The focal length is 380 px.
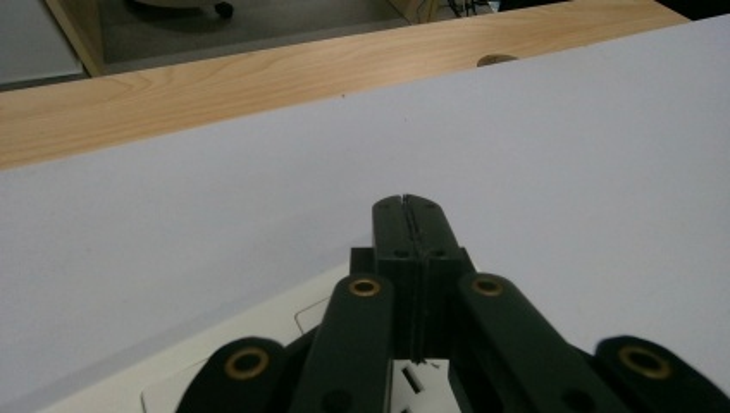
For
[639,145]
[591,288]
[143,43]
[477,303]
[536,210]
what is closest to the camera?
[477,303]

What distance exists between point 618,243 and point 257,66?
249mm

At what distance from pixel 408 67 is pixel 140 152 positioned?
0.193 metres

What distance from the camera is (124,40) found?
4.518ft

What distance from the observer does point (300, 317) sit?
0.374 feet

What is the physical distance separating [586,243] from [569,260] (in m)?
0.015

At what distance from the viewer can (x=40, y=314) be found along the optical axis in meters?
0.134

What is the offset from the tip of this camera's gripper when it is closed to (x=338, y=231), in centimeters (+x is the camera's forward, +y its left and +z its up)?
(5.1, 2.2, -0.3)

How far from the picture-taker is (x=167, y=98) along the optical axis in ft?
0.791

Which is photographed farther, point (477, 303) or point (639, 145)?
point (639, 145)

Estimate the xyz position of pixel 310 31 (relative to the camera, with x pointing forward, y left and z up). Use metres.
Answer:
(1.505, 0.221, 0.707)

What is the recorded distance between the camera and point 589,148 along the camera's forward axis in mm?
210

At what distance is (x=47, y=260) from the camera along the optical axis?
0.481ft

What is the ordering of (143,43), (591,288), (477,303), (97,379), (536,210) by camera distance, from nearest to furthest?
(477,303) < (97,379) < (591,288) < (536,210) < (143,43)

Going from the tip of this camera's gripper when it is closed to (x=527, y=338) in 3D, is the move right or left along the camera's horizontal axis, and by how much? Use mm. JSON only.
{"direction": "right", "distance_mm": 16}

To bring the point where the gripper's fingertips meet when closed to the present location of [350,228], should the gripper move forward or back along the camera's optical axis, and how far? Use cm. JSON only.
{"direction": "forward", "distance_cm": 5.3}

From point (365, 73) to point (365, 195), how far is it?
13.5cm

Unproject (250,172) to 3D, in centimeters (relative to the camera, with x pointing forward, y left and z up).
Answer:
(18.1, 5.6, 1.6)

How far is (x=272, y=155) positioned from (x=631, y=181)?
0.189 m

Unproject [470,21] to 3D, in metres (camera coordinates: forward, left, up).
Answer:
(0.334, -0.095, 0.166)

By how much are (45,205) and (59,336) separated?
0.064m

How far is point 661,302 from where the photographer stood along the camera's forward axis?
0.155 metres

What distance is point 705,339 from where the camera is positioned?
14.7 centimetres

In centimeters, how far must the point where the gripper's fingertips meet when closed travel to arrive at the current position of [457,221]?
6.8

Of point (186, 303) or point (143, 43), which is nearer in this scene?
point (186, 303)

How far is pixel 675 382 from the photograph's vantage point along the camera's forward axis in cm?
5.3

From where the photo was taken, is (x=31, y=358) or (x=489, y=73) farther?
(x=489, y=73)
